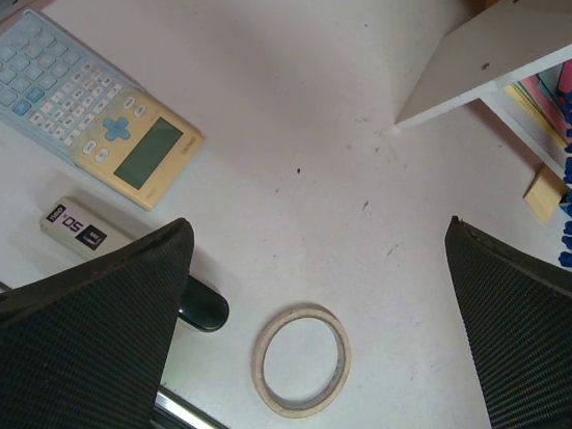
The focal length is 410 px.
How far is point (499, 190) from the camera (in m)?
0.516
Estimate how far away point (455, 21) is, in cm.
53.0
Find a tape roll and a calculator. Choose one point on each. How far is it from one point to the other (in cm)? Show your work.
Tape roll: at (287, 408), depth: about 35.2 cm
Calculator: at (56, 90), depth: about 30.5 cm
Difference across the image: about 31.6 cm
Depth difference = 35.2 - 30.5 = 4.7 cm
Total distance = sqrt(difference across the image^2 + depth difference^2) = sqrt(31.6^2 + 4.7^2) = 31.9 cm
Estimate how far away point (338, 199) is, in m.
0.413
